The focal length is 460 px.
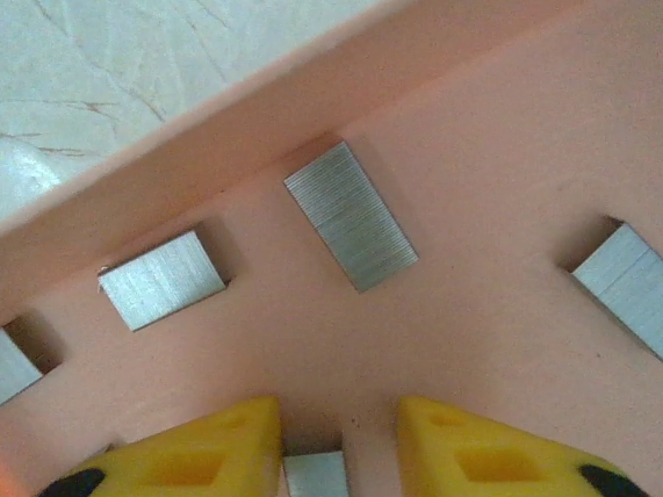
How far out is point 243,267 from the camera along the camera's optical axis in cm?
8.6

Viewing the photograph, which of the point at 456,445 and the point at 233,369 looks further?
the point at 233,369

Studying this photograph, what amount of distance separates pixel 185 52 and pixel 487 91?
0.05 meters

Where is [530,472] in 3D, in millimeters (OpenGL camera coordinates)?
(29, -32, -66)

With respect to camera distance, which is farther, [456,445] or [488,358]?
[488,358]

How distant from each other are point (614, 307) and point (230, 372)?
0.240 ft

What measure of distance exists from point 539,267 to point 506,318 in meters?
0.01

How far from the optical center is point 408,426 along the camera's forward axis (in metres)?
0.08

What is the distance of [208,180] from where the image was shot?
6.5cm

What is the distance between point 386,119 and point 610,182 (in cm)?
4.1

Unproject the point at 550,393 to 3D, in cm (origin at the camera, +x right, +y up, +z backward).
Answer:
(4.4, -2.9, -9.1)

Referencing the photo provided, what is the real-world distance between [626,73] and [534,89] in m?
0.01

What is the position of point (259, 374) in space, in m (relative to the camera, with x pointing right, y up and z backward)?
(-0.015, -0.025, -0.092)

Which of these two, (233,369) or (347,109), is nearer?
(347,109)

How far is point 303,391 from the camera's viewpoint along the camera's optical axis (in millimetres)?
93

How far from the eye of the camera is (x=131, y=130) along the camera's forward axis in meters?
0.08

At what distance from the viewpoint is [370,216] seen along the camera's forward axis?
0.254 ft

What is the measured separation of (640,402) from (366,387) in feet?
0.18

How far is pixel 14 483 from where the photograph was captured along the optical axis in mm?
100

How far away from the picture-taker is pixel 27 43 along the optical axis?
77mm

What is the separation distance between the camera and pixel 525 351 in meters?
0.09
